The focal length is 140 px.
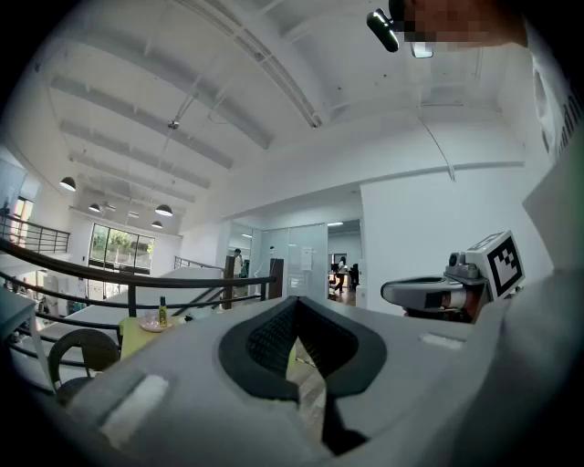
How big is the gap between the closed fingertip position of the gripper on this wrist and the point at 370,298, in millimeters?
1472

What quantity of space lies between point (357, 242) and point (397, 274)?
557.9 cm

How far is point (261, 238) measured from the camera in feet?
16.55

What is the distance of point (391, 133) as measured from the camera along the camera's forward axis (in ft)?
4.35

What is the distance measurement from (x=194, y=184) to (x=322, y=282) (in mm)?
5144

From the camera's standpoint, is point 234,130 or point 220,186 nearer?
point 234,130

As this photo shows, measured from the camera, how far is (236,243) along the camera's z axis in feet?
14.60

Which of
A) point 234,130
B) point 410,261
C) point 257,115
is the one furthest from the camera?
point 234,130

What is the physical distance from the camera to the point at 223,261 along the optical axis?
11.654 ft

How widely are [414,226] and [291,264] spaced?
3429mm

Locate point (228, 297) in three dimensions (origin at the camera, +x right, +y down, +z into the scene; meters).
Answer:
(-1.372, 1.389, 2.524)

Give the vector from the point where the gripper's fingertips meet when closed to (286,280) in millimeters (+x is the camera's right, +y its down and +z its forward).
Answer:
(-250, 1468, 3953)

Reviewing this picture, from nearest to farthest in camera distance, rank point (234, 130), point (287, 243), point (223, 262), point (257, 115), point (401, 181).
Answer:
point (401, 181) < point (257, 115) < point (234, 130) < point (223, 262) < point (287, 243)

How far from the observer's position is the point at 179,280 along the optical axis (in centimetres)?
90.4

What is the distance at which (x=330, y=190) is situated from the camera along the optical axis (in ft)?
5.63

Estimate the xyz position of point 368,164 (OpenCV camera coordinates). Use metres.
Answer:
(0.873, -0.792, 1.437)

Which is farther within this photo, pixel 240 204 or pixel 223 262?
pixel 223 262

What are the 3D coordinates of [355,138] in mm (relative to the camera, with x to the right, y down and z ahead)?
(834, -1282, 1599)

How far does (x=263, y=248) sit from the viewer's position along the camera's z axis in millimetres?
4894

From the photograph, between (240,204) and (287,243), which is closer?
(240,204)

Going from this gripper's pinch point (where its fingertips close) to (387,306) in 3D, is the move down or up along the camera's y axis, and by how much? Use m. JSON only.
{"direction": "down", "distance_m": 0.695}

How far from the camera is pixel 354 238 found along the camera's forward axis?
254.11 inches

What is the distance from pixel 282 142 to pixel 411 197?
2389 mm

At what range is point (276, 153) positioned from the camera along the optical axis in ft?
8.06

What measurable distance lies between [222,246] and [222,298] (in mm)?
1544

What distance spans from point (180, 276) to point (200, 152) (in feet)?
9.37

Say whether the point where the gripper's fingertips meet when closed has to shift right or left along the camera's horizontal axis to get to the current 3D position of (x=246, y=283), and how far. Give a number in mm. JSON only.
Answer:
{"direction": "left", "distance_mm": 564}
